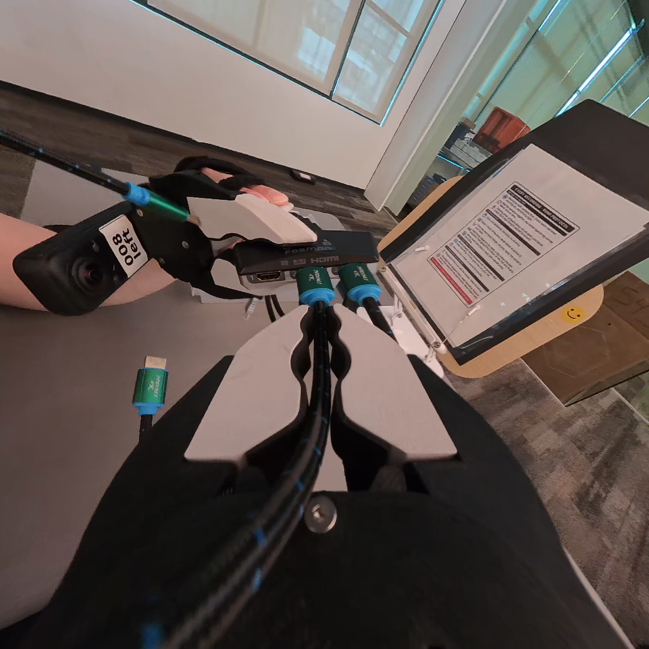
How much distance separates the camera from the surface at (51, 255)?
I'd say 0.156 m.
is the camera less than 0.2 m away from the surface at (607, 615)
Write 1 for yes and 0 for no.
0
